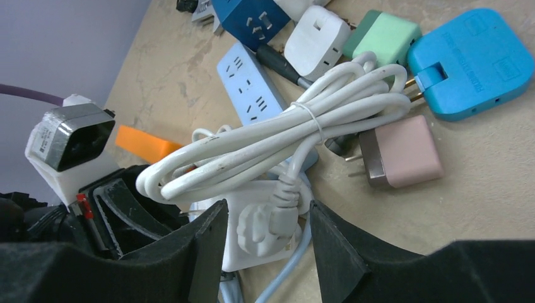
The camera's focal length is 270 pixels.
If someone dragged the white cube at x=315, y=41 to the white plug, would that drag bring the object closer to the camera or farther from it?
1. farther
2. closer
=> 2.
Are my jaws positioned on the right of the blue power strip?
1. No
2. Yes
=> 2.
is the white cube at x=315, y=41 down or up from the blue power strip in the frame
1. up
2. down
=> 1.
